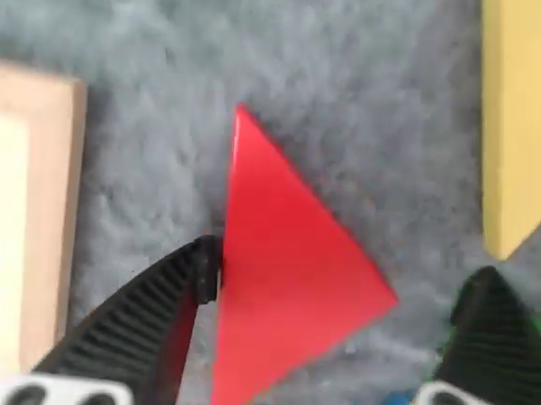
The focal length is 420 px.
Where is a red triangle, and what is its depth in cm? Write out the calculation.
Pixel: (301, 285)
Opposite edges: (225, 256), (375, 269)
Span in the image = sqrt((375 - 225)**2 + (269 - 256)**2) = 151 px
Real span ~ 4.2 cm
Depth = focal length * real span / span in the image = 420 * 4.2 / 151 = 11.7 cm
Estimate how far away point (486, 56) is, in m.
0.105
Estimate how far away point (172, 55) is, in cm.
10.9
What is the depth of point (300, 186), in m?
0.109
